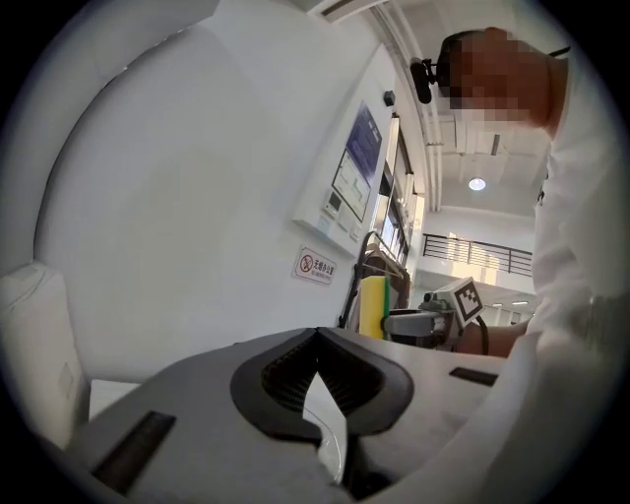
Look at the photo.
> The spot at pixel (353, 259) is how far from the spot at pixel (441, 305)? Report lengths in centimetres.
58.8 cm
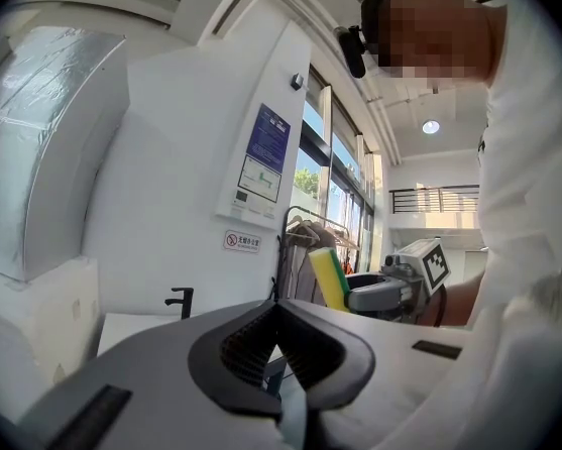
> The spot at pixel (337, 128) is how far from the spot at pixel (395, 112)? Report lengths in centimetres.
230.5 cm
